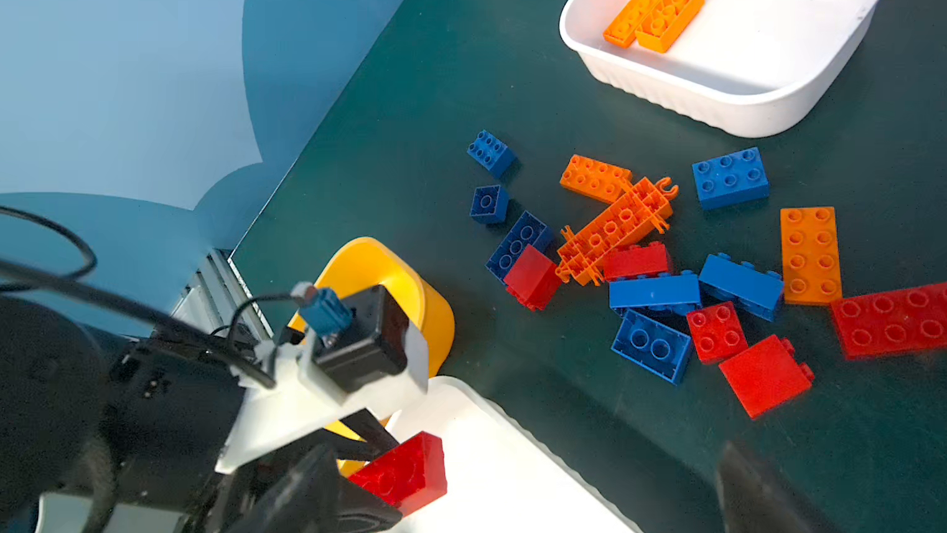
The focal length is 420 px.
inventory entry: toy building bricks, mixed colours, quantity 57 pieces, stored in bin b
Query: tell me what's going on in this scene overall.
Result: a robotic gripper is holding a red toy brick near a white container on a dark green tabletop. loose red, blue and orange bricks are spread across the table, and another white bin at the top has orange bricks in it. it could be a sorting or tidying task.
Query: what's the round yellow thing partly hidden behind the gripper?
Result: it looks like a yellow plastic cup or small tub.
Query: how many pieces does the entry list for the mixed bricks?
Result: the entry lists 57 pieces.
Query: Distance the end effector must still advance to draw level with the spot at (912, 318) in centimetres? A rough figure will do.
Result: 13
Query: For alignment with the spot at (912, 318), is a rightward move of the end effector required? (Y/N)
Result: Y
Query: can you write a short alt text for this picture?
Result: a robot gripper holds a toy brick above a dark green table scattered with colourful bricks and plastic containers.
